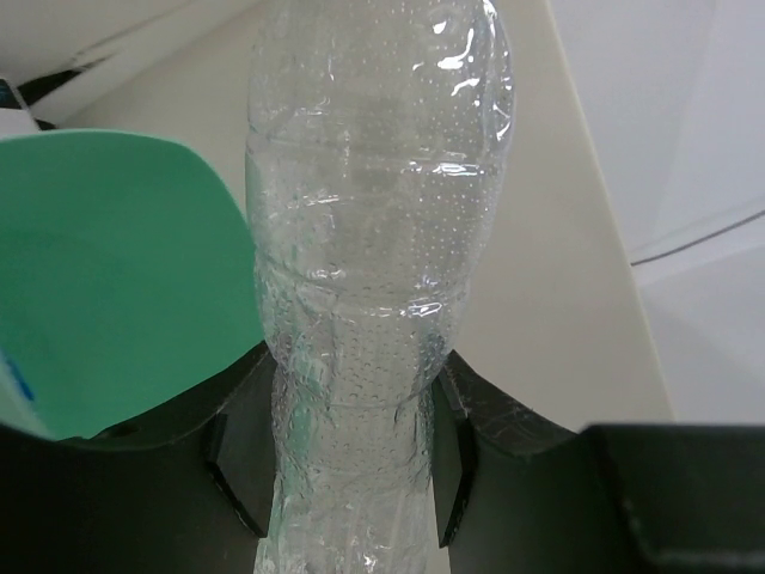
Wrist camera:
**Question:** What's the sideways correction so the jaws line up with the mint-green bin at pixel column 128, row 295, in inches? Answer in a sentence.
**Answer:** The side-to-side move that centers the gripper on the mint-green bin at pixel column 128, row 295 is 7.2 inches to the left.

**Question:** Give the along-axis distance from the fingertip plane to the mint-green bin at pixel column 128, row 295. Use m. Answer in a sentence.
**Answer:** The forward distance from the fingertips along the gripper's axis to the mint-green bin at pixel column 128, row 295 is 0.141 meters.

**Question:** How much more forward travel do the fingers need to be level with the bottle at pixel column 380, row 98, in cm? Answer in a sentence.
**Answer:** Looking down the gripper's axis, the fingertips are behind the bottle at pixel column 380, row 98 by 4.6 centimeters.

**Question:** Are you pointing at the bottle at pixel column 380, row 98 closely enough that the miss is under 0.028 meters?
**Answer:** Nope.

